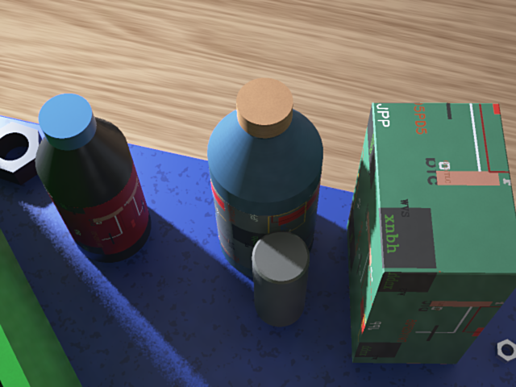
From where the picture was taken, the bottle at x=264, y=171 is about 0.429 m away.
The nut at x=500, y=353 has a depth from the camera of 0.509 m.
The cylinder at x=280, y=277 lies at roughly 0.455 m from the camera.
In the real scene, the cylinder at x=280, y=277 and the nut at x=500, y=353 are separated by 0.165 m, point to point.
